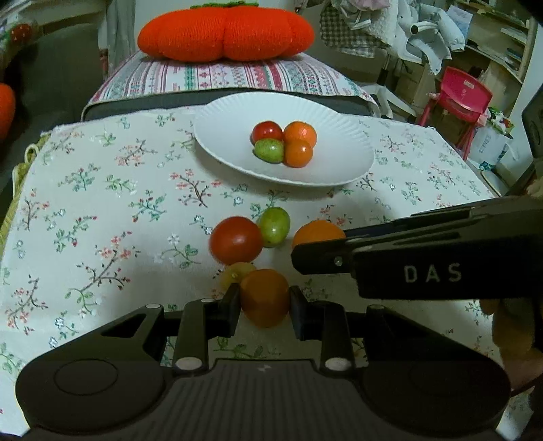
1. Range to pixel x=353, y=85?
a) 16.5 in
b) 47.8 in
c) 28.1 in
a
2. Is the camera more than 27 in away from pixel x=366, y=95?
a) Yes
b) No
b
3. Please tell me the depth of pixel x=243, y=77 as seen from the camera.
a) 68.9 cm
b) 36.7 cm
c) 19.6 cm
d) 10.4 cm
b
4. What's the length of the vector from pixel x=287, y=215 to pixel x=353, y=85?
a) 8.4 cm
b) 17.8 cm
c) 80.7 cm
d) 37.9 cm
d
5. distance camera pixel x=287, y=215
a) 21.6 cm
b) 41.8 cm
a
